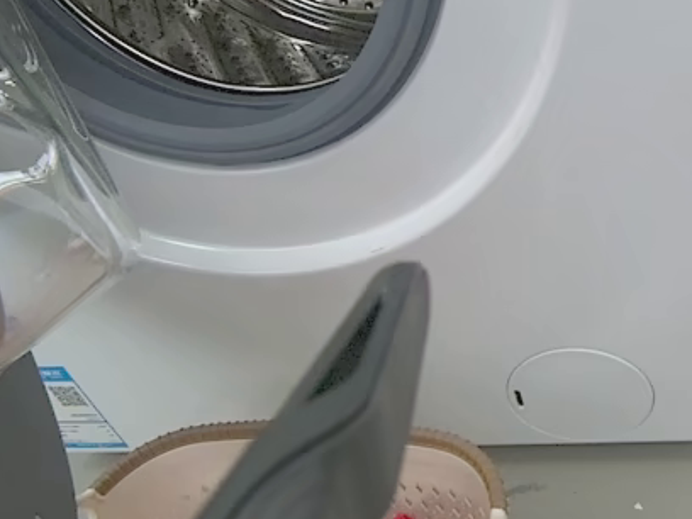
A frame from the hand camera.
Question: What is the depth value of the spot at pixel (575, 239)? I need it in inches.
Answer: 20.7 inches

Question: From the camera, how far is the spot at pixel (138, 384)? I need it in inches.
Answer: 30.0 inches

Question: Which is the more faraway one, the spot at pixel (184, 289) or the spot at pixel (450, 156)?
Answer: the spot at pixel (184, 289)

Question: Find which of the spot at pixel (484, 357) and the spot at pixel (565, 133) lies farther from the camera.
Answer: the spot at pixel (484, 357)

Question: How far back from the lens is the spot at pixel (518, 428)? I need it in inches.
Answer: 26.4 inches

